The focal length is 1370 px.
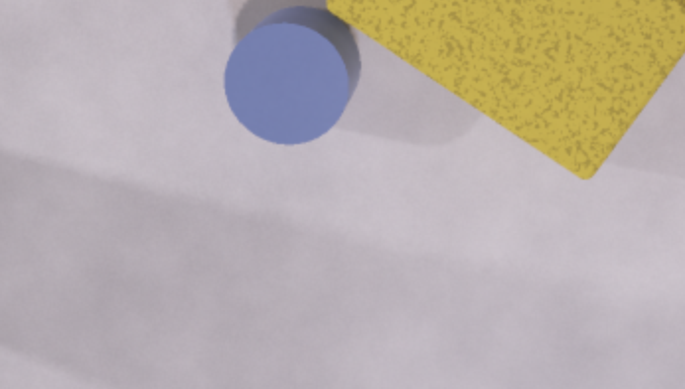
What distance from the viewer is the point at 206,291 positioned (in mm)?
486

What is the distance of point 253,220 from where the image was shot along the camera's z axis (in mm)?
476

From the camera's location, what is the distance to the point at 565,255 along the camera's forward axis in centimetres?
46.4

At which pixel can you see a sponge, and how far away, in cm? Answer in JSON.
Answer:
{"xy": [516, 4], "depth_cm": 41.4}

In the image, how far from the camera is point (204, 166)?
0.47 metres

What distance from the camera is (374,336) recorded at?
19.02 inches

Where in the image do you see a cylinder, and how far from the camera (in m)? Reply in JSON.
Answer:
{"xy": [293, 76], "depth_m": 0.428}
